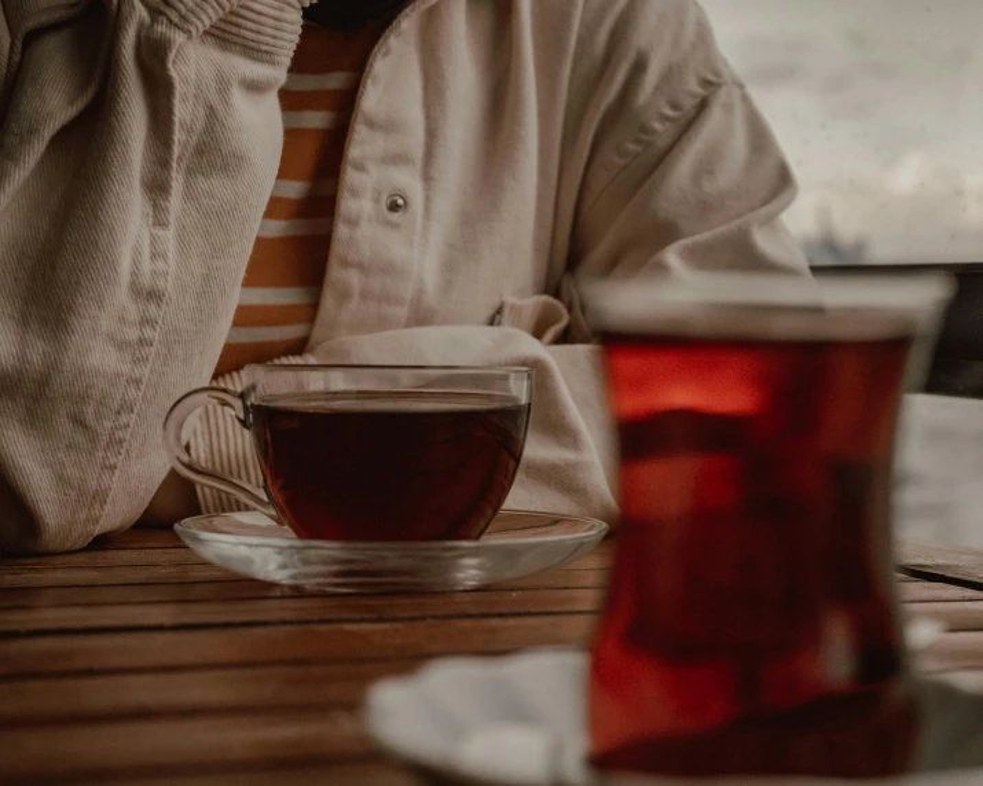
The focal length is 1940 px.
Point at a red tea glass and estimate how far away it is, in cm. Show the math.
Pixel: (755, 526)
Edges: (743, 770), (771, 279)
Size in pixels = √((771 − 743)² + (770 − 279)²) = 492 px
Real size ≈ 9.6 cm
Distance = focal length × real size ÷ size in pixels = 1940 × 9.6 ÷ 492 = 37.9 cm
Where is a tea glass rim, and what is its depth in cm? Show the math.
Pixel: (767, 304)
Edges: (586, 307), (952, 296)
Size in pixels = √((952 − 586)² + (307 − 296)²) = 366 px
Real size ≈ 7.0 cm
Distance = focal length × real size ÷ size in pixels = 1940 × 7.0 ÷ 366 = 37.1 cm
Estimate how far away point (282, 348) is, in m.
0.853
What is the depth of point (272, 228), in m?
0.850
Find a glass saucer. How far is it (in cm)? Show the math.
Pixel: (389, 561)
Edges: (195, 553), (600, 540)
Size in pixels = √((600 − 195)² + (553 − 540)²) = 405 px
Real size ≈ 11.4 cm
Distance = focal length × real size ÷ size in pixels = 1940 × 11.4 ÷ 405 = 54.6 cm
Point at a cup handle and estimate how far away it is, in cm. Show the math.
Pixel: (198, 470)
Edges: (182, 396), (277, 522)
Size in pixels = √((277 − 182)² + (522 − 396)²) = 158 px
Real size ≈ 4.8 cm
Distance = focal length × real size ÷ size in pixels = 1940 × 4.8 ÷ 158 = 58.9 cm
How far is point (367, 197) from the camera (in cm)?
84.5
